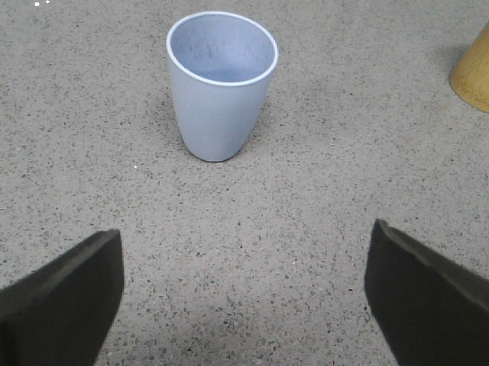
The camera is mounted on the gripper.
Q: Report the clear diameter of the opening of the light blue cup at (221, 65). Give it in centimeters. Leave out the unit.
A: 7.4
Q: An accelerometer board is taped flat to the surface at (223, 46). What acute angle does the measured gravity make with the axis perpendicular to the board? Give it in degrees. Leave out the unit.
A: 88
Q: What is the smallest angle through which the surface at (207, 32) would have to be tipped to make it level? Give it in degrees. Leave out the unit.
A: 86
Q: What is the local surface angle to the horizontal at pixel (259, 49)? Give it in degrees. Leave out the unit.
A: 85
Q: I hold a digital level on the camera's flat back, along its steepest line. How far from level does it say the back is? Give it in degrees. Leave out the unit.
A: 33
